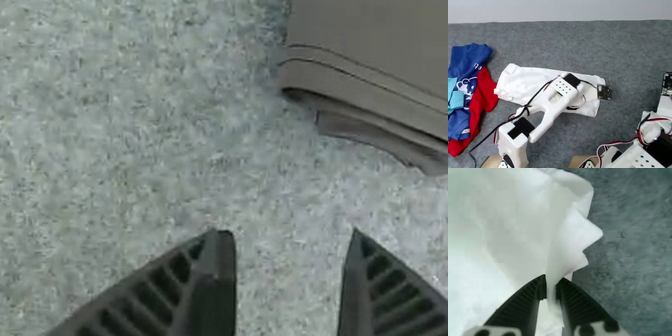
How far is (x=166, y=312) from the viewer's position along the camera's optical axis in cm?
11.5

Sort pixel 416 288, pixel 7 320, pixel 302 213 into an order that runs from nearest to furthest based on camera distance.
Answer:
pixel 416 288 → pixel 7 320 → pixel 302 213

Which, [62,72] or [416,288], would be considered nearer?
[416,288]

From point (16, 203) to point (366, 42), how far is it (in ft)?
0.501

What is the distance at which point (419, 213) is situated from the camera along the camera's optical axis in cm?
32.6

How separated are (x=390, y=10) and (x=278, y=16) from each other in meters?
0.049

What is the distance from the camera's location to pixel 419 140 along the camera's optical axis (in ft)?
0.990

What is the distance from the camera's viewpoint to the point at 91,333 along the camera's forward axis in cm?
10.6

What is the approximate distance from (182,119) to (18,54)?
0.069 m

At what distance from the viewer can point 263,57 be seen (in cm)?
31.7

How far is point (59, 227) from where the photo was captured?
29.0 centimetres

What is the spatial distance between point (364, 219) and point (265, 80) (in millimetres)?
75

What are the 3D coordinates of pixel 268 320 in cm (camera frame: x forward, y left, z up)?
(30.2, -1.8, -6.2)

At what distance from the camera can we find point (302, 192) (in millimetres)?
314

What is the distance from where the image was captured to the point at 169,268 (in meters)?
0.125

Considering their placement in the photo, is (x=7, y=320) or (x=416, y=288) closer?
(x=416, y=288)

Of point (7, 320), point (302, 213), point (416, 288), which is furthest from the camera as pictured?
point (302, 213)

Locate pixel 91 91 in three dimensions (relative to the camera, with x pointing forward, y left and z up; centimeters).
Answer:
(29.9, 5.3, 3.1)

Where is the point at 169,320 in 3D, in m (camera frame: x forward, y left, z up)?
(0.114, 0.008, -0.023)

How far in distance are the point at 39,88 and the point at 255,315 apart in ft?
0.411

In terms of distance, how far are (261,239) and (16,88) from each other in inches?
4.53

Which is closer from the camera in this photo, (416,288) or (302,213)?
(416,288)

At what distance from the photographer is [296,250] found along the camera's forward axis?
310 millimetres
